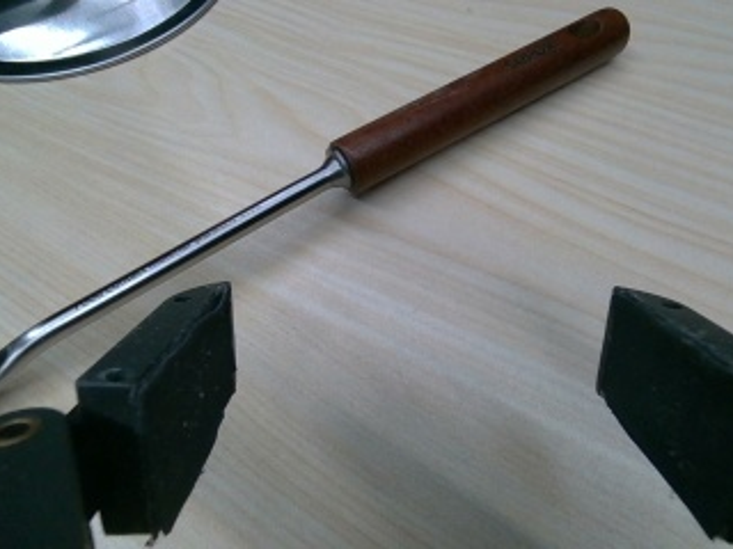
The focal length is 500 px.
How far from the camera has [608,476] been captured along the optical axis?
0.117 meters

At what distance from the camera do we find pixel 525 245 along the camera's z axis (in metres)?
0.152

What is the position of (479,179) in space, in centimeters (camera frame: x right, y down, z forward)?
(3.8, -3.2, 16.6)

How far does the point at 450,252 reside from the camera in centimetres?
15.2

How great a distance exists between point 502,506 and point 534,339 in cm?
4.4

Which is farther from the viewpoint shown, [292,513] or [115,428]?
[292,513]

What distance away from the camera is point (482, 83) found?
163 mm

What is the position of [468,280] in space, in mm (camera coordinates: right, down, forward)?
(30, 2, 146)

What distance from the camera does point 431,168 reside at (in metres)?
0.169

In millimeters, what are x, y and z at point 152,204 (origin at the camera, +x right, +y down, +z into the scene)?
(-72, -23, 166)

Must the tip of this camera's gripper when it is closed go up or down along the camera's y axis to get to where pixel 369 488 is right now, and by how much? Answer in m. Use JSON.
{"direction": "down", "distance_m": 0.045}

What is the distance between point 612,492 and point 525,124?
122 millimetres

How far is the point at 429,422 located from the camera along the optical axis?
12.7cm

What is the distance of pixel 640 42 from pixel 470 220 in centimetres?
11.5

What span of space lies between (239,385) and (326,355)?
0.081ft

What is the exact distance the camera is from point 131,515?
6.4 cm

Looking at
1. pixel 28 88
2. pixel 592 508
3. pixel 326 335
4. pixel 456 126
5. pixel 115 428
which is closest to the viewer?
pixel 115 428

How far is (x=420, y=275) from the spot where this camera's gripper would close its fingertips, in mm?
37

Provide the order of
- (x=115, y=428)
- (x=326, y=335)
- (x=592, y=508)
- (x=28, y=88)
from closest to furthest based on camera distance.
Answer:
(x=115, y=428)
(x=592, y=508)
(x=326, y=335)
(x=28, y=88)

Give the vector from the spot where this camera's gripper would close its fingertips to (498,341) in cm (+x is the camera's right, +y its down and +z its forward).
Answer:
(2.7, 1.2, 2.4)

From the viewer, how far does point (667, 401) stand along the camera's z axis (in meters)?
0.077

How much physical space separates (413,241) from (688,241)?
8.3 centimetres

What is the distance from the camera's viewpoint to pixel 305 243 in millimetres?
156

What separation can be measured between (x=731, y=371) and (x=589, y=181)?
0.363ft

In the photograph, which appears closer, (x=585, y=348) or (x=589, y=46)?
(x=585, y=348)

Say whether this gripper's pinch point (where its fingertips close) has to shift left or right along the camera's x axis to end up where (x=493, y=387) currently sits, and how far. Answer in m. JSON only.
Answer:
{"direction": "right", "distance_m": 0.024}

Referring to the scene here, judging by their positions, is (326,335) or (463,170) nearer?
(326,335)
